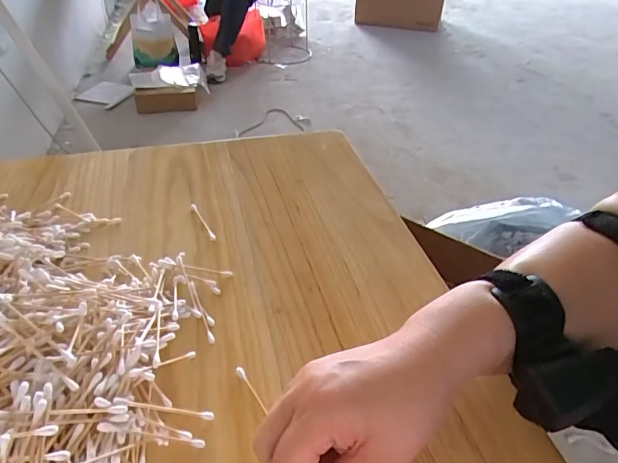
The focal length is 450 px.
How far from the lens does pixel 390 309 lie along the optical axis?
0.416 meters

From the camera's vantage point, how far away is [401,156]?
1.589 metres

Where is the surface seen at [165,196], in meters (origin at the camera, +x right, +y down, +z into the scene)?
(-0.176, -0.043, 0.552)

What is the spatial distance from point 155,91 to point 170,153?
1226mm

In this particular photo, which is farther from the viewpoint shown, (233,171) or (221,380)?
(233,171)

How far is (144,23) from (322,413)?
1.970 m

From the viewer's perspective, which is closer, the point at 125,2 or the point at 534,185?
the point at 534,185

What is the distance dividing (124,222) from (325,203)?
230 mm

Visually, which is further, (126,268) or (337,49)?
(337,49)

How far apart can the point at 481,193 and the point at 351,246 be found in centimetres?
109.5

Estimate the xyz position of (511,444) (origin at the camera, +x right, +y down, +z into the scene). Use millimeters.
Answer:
(139, 147, 318)

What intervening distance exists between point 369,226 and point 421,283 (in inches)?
3.88

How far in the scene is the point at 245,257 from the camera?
1.503 ft

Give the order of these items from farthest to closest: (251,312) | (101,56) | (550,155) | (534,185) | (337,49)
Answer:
(337,49) → (101,56) → (550,155) → (534,185) → (251,312)

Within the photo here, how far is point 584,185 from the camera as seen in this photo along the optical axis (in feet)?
4.831

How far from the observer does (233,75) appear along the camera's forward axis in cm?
202.7

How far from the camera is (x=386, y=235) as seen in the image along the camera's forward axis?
0.495 m

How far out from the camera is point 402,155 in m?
1.599

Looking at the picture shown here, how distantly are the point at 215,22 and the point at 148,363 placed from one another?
1.972 meters

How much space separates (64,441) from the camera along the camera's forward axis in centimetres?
26.8

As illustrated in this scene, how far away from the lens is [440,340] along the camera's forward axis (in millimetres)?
277

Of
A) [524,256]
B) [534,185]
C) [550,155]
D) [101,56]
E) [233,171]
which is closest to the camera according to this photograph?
[524,256]

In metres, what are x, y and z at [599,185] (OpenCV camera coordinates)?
(0.941, -0.148, 1.484)
